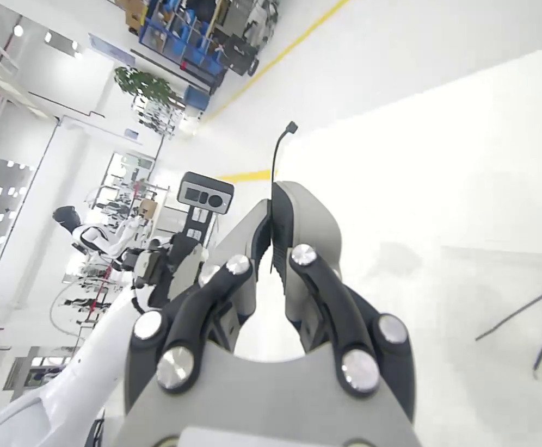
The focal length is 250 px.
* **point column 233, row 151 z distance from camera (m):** 3.08
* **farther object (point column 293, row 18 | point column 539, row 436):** point column 293, row 18
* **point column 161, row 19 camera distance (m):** 3.69
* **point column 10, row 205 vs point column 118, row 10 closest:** point column 118, row 10
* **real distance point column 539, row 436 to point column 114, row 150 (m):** 7.32
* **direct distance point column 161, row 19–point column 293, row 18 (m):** 2.59
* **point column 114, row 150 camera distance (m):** 5.89
